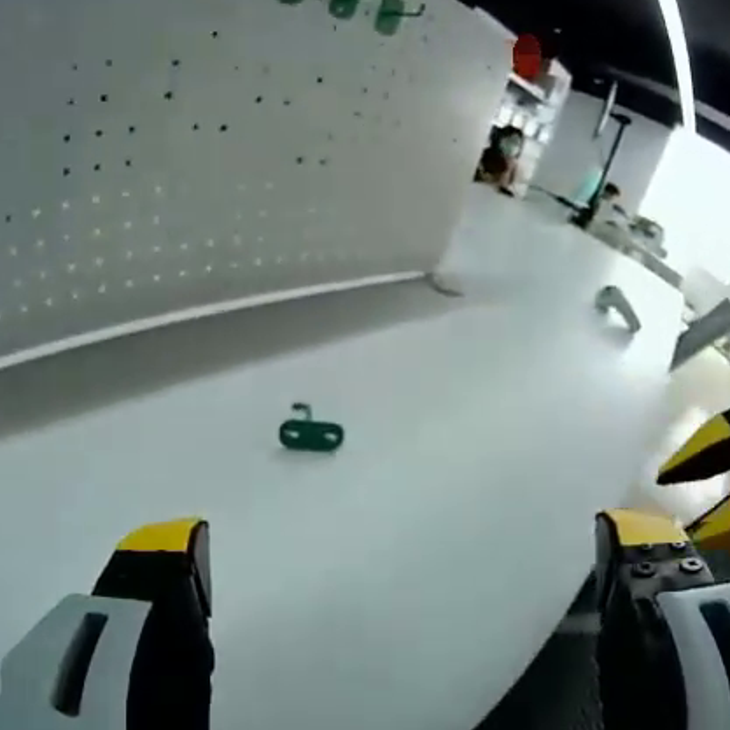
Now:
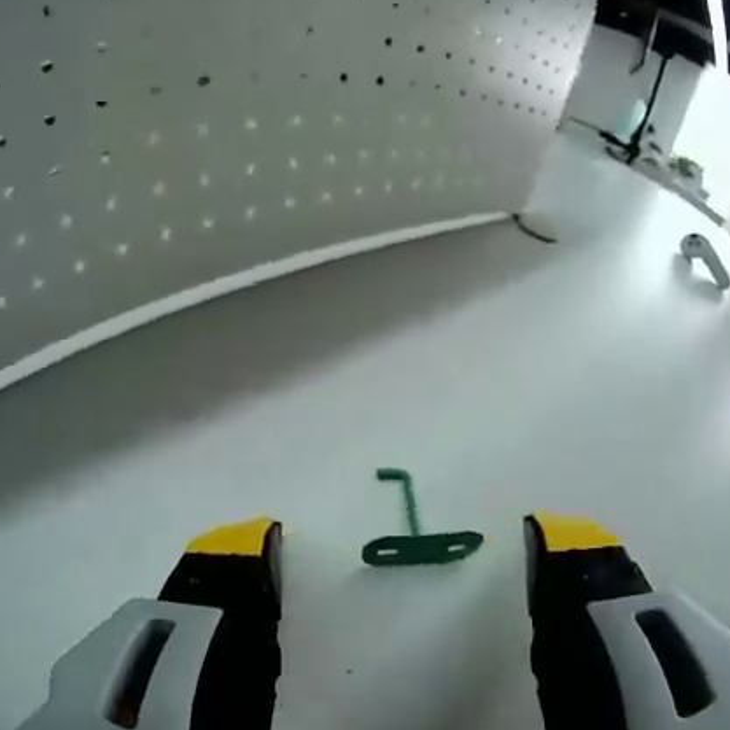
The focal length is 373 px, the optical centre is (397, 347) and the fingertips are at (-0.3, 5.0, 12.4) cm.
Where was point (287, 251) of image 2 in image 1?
[229, 294]
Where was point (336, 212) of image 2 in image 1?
[274, 263]
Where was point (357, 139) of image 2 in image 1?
[289, 212]
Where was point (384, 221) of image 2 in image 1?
[309, 276]
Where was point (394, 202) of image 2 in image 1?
[319, 261]
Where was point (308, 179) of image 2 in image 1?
[249, 241]
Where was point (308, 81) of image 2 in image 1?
[253, 166]
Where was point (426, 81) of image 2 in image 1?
[349, 165]
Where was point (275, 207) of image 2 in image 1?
[222, 259]
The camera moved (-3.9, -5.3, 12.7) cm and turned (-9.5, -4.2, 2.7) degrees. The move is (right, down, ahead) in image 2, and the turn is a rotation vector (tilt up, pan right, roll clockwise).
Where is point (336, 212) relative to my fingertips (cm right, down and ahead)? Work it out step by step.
Match in image 1: (274, 263)
Lens distortion: too large to triangulate
Estimated depth ≈ 23.5 cm
Right of the camera ≈ -4.1 cm
Down from the camera ≈ -9.0 cm
Offset = (right, down, depth) − fingertips = (-4.1, -9.0, 23.5) − (-0.3, 5.0, 12.4) = (-3.8, -14.0, 11.1) cm
Would closing now pinch that exact spot? no
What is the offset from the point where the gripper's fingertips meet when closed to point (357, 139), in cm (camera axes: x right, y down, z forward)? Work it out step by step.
Match in image 1: (289, 212)
Lens distortion: too large to triangulate
Estimated depth ≈ 20.3 cm
Right of the camera ≈ -2.5 cm
Down from the camera ≈ -12.8 cm
Offset = (right, down, depth) − fingertips = (-2.5, -12.8, 20.3) − (-0.3, 5.0, 12.4) = (-2.2, -17.8, 7.9) cm
Would closing now pinch that exact spot? no
